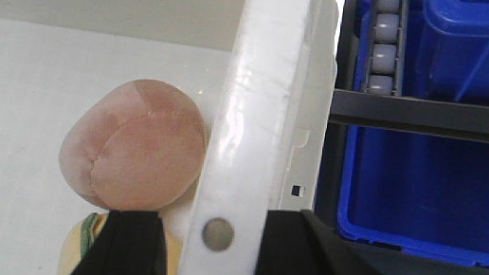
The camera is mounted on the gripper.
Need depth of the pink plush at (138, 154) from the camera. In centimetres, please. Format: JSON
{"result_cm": 27.8}

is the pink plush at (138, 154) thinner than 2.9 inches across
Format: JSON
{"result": false}

